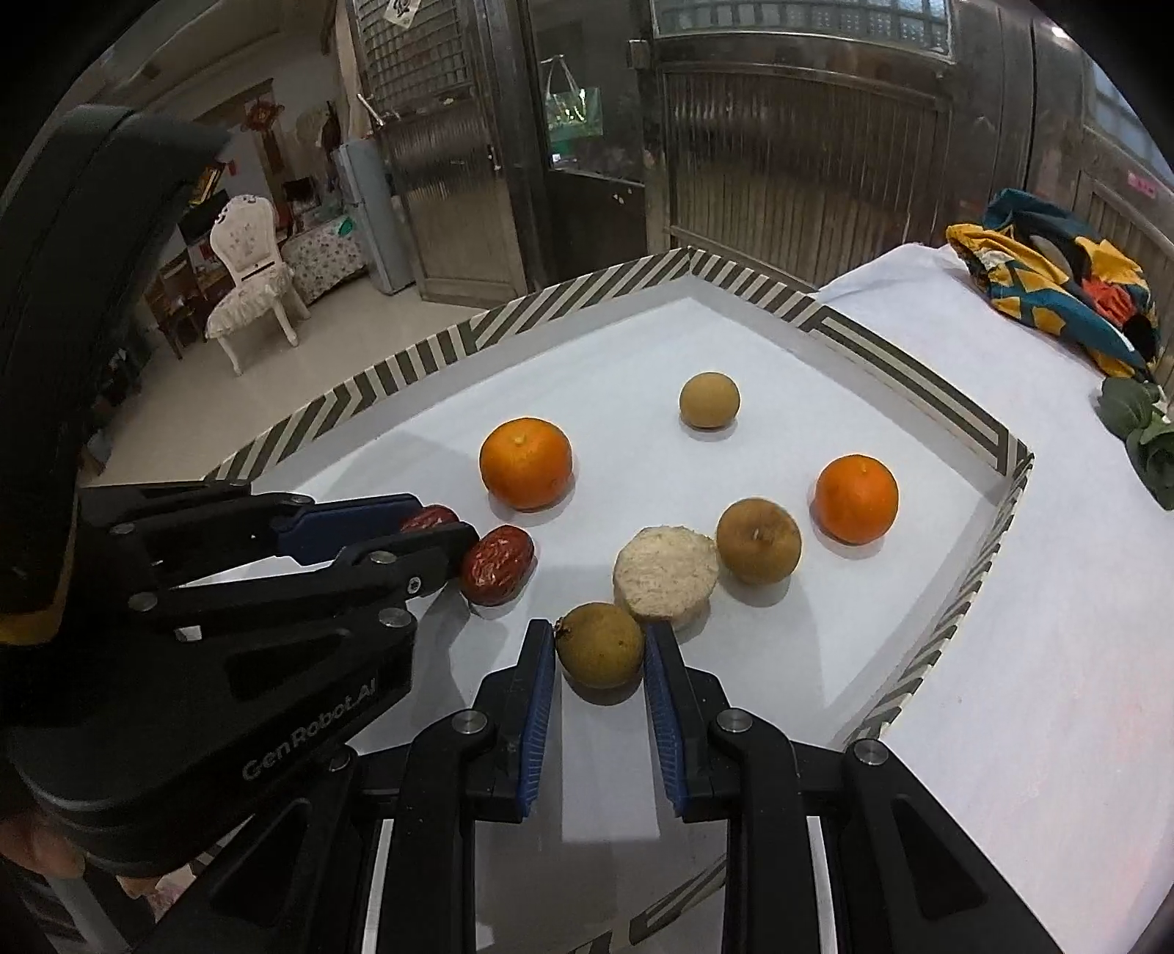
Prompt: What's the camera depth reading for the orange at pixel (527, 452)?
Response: 6.0 inches

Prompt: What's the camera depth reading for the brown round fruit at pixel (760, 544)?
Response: 4.9 inches

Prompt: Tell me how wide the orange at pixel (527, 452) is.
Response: 1.3 inches

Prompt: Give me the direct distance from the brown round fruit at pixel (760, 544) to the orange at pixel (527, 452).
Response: 3.2 inches

